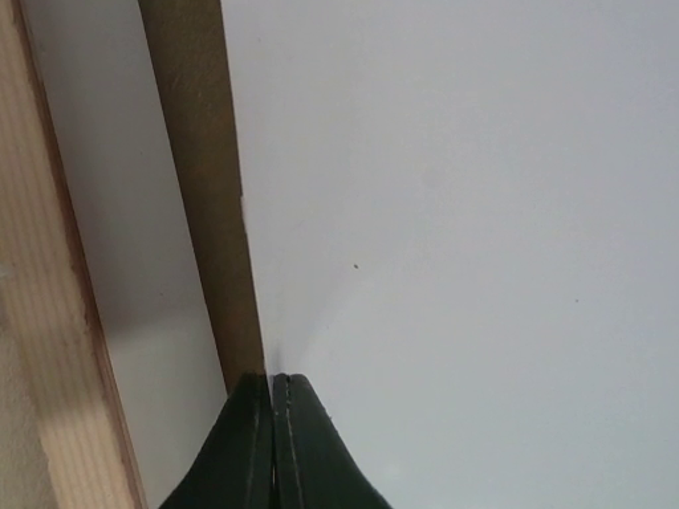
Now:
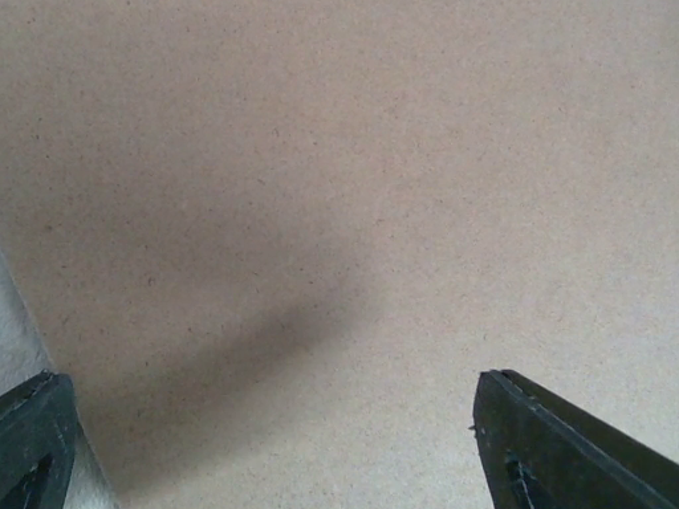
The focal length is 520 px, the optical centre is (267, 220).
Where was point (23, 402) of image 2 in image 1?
on the gripper
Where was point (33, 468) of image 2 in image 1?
on the gripper
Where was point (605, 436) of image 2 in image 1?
on the gripper
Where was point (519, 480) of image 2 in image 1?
on the gripper
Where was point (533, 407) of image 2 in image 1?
on the gripper
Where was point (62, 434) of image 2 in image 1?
on the gripper
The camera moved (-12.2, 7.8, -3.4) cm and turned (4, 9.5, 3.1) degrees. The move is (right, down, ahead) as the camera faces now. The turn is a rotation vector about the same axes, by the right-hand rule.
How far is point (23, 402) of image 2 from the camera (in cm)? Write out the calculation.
Same point in image 1: it moves with the camera, so can't triangulate
Depth by eye ≈ 8.0 cm
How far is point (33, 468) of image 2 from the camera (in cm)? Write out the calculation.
Same point in image 1: it moves with the camera, so can't triangulate
Depth by eye ≈ 8.1 cm
